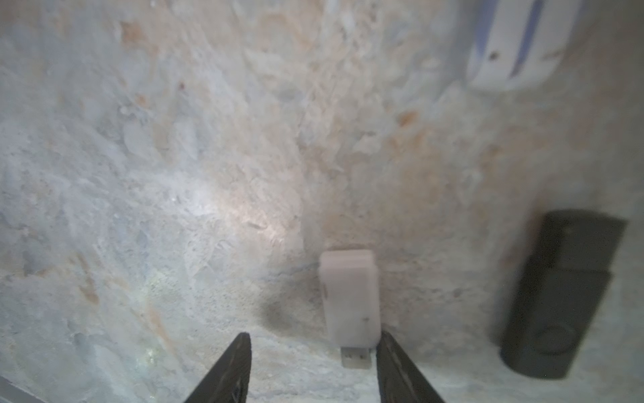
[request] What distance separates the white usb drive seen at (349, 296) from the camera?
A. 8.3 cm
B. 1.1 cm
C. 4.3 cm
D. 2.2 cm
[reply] A
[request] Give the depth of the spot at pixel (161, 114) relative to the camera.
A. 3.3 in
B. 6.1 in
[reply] A
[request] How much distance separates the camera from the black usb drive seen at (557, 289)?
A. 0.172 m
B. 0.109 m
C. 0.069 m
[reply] C
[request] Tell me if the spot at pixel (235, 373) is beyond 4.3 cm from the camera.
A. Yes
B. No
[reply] A
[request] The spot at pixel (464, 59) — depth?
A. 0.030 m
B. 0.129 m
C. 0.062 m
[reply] C
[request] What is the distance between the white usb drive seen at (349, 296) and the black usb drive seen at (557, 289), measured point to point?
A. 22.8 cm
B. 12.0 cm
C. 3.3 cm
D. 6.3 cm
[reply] D
